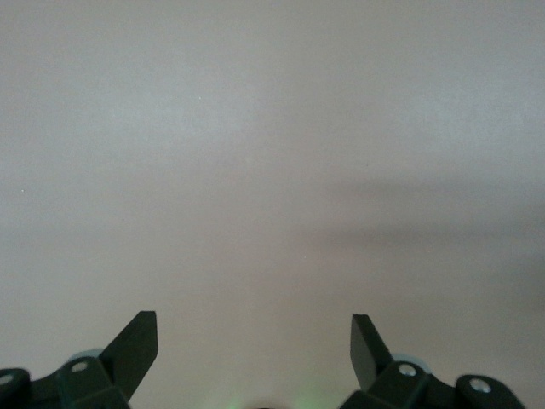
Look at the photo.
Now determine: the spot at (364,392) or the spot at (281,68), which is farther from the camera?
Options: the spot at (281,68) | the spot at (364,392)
the spot at (281,68)
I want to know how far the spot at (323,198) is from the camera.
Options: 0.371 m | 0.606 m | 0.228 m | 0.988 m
0.606 m
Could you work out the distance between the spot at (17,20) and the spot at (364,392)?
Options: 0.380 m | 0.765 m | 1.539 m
0.765 m
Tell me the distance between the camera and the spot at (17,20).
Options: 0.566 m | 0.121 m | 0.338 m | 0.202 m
0.566 m
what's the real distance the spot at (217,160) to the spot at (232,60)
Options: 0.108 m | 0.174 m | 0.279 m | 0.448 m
0.174 m
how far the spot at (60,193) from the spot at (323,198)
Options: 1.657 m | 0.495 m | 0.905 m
0.495 m
